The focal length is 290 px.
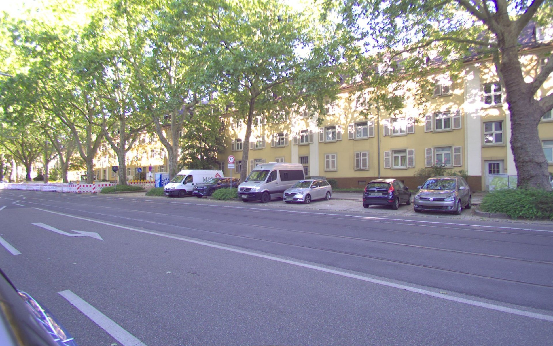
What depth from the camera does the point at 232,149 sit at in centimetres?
3939

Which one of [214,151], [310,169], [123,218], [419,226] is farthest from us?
[214,151]

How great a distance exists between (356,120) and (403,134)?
15.4 feet

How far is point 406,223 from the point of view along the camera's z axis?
8.96 metres

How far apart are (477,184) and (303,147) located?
16331mm

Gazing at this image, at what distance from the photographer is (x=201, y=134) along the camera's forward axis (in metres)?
38.0

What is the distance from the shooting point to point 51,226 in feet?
30.5

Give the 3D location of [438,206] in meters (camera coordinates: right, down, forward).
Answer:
(6.85, 1.36, 11.80)

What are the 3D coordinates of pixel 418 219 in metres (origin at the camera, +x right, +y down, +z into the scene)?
(5.06, 1.60, 9.94)

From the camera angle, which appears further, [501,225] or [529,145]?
[529,145]

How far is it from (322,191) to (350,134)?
39.7ft

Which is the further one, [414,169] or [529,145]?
[414,169]

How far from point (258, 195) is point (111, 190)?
22.7 meters

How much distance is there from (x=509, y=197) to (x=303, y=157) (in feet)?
72.2

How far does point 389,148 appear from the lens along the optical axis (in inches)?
1042

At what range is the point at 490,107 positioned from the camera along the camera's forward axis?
21.8 metres

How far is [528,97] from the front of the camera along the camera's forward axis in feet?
38.4

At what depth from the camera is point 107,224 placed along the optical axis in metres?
9.48

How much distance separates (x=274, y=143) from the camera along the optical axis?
115 ft

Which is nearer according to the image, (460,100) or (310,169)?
(460,100)

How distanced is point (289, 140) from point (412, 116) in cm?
1326

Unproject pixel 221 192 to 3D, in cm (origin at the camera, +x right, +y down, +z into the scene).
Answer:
(-374, 145, 2128)

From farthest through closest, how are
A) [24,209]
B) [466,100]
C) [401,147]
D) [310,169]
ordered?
[310,169], [401,147], [466,100], [24,209]
